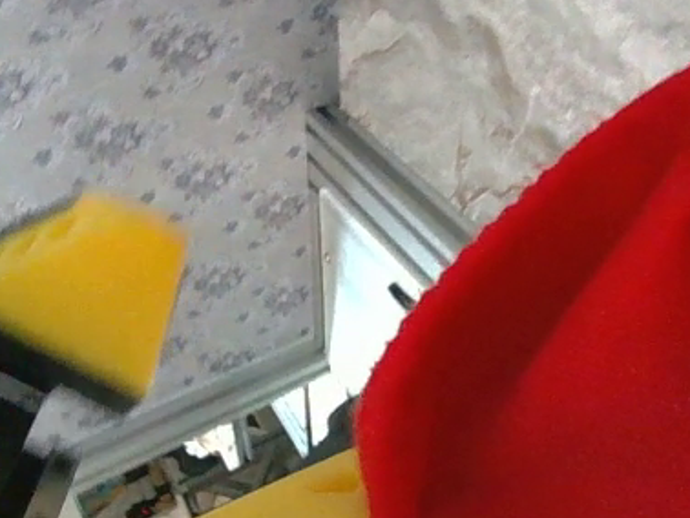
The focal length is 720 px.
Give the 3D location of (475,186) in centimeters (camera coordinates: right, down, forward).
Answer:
(7.7, -4.3, 41.5)

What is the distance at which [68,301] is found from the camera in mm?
184

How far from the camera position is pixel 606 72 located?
294mm

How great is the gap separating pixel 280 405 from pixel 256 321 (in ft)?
1.220

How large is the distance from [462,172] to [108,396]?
10.69 inches

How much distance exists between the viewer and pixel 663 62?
10.50 inches

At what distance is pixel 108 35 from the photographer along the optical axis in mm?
481

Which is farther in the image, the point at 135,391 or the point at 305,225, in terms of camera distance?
the point at 305,225

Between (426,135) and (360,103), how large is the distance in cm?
8.2

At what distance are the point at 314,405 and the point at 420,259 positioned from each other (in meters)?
0.438

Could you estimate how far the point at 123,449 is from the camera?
27.40 inches

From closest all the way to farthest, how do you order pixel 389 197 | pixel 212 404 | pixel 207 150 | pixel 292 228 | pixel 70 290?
pixel 70 290, pixel 389 197, pixel 207 150, pixel 292 228, pixel 212 404

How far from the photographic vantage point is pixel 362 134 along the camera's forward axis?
1.804 feet

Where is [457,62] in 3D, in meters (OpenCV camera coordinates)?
(0.062, -0.109, 0.386)

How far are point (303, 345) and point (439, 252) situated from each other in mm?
329

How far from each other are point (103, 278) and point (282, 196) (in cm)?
46.8

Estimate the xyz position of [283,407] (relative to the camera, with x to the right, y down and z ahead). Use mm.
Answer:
(-86, 212, 1046)

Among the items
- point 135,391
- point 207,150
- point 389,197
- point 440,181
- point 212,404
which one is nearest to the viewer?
point 135,391

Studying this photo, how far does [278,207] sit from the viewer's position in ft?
2.131

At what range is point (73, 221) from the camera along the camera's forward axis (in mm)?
178

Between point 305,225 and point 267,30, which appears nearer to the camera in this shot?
point 267,30

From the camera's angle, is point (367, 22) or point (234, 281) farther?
point (234, 281)

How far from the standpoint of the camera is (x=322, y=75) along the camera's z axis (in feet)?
1.929
